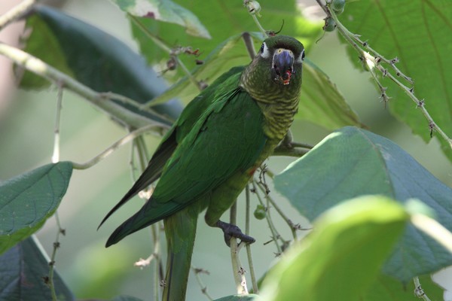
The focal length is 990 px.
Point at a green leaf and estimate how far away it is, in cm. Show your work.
Position in the image: (311, 95)
Edges: (196, 67), (356, 117)
Size in pixels = √((356 - 196)² + (117 - 67)²) = 168 px
Actual size ≈ 12.4 cm
Distance from the camera = focal length · actual size / size in pixels = 990 · 12.4 / 168 = 73.1 cm
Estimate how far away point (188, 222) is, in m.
0.74
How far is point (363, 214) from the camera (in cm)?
42.1
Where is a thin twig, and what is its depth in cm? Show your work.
Position in the image: (248, 245)
Edges: (246, 185), (254, 293)
Size in pixels = √((254 - 246)² + (293 - 185)²) = 108 px
Actual size ≈ 6.5 cm
Distance from the camera = focal length · actual size / size in pixels = 990 · 6.5 / 108 = 59.6 cm
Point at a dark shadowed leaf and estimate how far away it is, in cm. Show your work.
Position in the image: (93, 62)
Edges: (27, 24), (181, 110)
Size in pixels = √((181 - 27)² + (110 - 24)²) = 176 px
Actual size ≈ 15.7 cm
Distance from the camera = focal length · actual size / size in pixels = 990 · 15.7 / 176 = 88.3 cm
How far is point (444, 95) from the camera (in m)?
0.70
